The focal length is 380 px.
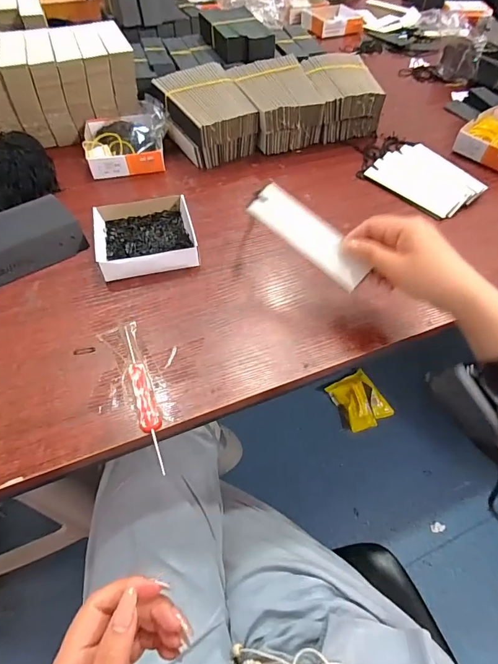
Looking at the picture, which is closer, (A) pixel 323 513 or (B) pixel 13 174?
(B) pixel 13 174

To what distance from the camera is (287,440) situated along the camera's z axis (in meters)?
1.017

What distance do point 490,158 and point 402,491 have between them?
81.0 cm

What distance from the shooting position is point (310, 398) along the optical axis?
1086mm

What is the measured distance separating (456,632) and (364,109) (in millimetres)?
1085

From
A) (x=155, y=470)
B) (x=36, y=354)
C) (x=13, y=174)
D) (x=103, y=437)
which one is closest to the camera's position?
(x=103, y=437)

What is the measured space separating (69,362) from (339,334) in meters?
0.254

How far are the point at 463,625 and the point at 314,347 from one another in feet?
3.000

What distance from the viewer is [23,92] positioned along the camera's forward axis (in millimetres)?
514

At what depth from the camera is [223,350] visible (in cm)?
36.1

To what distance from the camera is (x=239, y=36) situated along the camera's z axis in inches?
22.05

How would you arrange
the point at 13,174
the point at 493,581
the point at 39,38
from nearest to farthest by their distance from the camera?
1. the point at 13,174
2. the point at 39,38
3. the point at 493,581

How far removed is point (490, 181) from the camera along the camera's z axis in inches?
21.00

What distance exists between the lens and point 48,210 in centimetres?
44.3

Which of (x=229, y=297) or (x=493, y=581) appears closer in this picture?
(x=229, y=297)

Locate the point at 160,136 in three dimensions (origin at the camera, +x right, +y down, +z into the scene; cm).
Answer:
(-12.4, -27.6, 54.2)

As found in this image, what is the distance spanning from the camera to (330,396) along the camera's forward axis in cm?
110.5

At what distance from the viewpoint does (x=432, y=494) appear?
964 mm

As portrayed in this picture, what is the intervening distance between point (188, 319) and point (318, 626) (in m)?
0.311

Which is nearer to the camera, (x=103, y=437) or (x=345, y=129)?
(x=103, y=437)

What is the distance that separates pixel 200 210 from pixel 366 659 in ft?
1.637

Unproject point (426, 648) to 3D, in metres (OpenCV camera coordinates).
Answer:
(0.163, 0.291, 0.341)

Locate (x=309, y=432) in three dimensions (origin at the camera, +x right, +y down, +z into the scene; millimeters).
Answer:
(168, 279, 1047)
